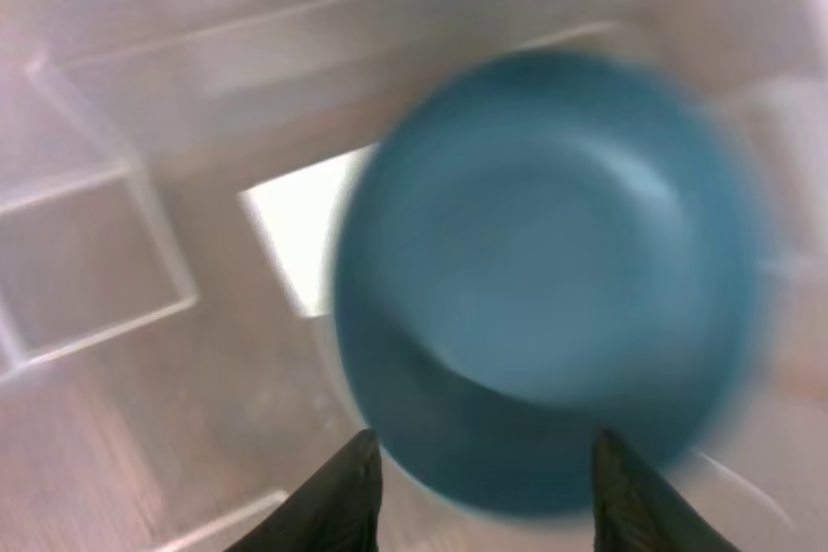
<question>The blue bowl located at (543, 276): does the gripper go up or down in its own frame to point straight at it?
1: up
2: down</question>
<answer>2</answer>
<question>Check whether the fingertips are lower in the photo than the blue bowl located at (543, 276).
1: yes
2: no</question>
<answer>1</answer>
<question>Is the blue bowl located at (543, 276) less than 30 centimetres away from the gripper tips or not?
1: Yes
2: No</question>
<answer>1</answer>
